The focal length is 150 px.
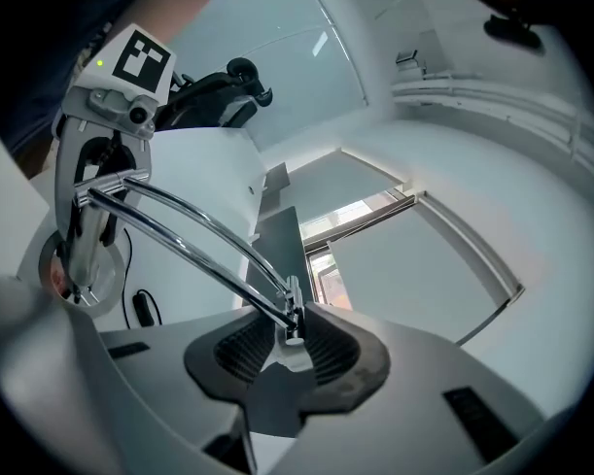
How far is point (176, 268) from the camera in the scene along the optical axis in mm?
303

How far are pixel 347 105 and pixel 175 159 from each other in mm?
2135

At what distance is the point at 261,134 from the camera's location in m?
1.640

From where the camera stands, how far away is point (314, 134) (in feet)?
5.605

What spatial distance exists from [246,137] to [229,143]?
26.92 inches

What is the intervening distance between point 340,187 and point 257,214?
0.671 meters

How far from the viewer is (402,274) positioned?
564 millimetres

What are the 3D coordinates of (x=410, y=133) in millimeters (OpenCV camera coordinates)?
(1152, -1035, 1067)

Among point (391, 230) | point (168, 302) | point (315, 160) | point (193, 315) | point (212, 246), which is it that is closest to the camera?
point (168, 302)

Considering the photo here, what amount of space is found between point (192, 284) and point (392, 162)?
1.343m

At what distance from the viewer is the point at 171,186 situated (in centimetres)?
35.8

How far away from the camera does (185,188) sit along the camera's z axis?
0.415 m

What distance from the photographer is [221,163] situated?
70.8cm

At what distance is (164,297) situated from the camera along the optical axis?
24.6cm

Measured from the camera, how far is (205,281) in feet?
1.240

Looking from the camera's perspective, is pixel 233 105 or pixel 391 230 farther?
pixel 233 105

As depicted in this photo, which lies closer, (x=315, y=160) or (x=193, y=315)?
(x=193, y=315)

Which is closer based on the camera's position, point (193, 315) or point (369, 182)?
point (193, 315)

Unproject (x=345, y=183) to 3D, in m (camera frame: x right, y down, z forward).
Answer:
(0.397, -0.441, 1.120)

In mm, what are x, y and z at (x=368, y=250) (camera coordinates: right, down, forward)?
(376, 67, 726)

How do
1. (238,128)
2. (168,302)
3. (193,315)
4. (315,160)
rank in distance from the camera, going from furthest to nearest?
1. (315,160)
2. (238,128)
3. (193,315)
4. (168,302)

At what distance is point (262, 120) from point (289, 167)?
72.3cm

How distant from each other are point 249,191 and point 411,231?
101.9cm
